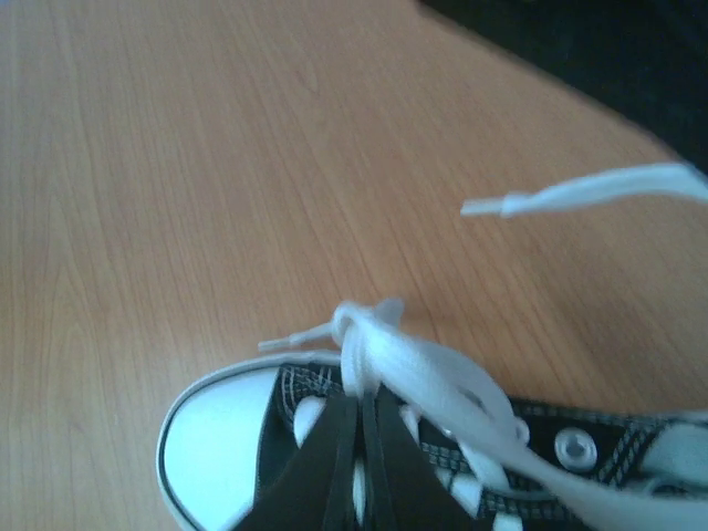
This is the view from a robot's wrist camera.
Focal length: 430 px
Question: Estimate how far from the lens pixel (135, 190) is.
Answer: The estimated depth of pixel (135, 190) from the camera is 28.7 cm.

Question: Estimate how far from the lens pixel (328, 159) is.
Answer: The estimated depth of pixel (328, 159) from the camera is 24.8 cm.

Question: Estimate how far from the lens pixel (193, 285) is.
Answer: The estimated depth of pixel (193, 285) from the camera is 24.6 cm.

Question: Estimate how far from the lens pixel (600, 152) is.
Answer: The estimated depth of pixel (600, 152) from the camera is 20.2 cm.

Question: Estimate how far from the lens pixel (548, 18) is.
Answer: The estimated depth of pixel (548, 18) from the camera is 6.0 cm.

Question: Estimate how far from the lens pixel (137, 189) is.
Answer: The estimated depth of pixel (137, 189) from the camera is 28.6 cm.

